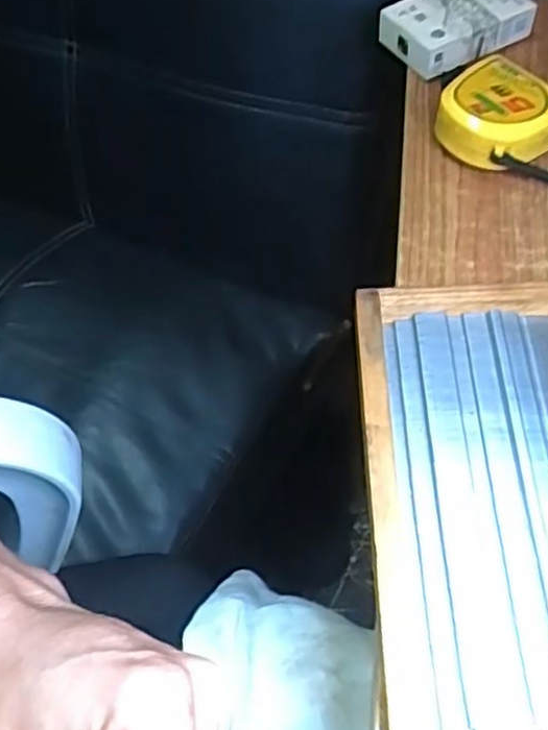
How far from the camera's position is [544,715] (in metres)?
0.268

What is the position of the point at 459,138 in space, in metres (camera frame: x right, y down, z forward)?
(0.108, -0.132, 0.430)

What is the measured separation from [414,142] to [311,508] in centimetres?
64.0

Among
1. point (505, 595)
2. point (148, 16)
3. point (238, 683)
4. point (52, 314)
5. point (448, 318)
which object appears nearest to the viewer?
point (505, 595)

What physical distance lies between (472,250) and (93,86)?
608mm

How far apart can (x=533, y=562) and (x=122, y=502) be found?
512 millimetres

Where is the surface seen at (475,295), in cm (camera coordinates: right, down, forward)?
(10.1, -3.5, 36.7)

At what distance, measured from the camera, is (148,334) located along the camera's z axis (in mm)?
839

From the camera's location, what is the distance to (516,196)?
1.429 ft

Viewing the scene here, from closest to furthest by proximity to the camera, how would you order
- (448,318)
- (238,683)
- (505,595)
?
(505,595) < (448,318) < (238,683)

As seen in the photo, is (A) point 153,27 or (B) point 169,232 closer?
(A) point 153,27

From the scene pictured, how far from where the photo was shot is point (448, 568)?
0.979 ft

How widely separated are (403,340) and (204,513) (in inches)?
16.97

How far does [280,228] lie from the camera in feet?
2.711

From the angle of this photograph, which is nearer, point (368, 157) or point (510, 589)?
point (510, 589)

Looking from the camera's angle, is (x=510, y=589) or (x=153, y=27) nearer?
(x=510, y=589)

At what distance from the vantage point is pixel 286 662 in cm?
45.6

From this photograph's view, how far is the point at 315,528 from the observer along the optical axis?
1.011 m

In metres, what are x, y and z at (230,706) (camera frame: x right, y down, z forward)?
(-0.027, 0.210, 0.442)

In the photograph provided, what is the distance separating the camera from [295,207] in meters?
0.808

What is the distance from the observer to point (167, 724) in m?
0.218

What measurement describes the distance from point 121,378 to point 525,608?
0.580 meters
